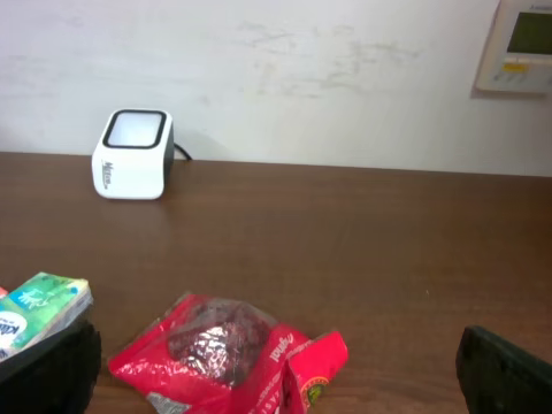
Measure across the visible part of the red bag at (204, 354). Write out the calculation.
True size: about 16.5 cm
Opposite edges: (117, 354), (346, 354)
Size in the image = 346 - 117 = 229 px
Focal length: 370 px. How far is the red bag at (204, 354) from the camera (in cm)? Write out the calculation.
Depth = focal length * true size / size in the image = 370 * 16.5 / 229 = 26.7 cm
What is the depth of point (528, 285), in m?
0.388
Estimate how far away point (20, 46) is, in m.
0.539
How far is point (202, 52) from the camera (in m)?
0.545
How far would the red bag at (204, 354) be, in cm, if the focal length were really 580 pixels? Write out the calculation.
Depth = focal length * true size / size in the image = 580 * 16.5 / 229 = 41.8 cm
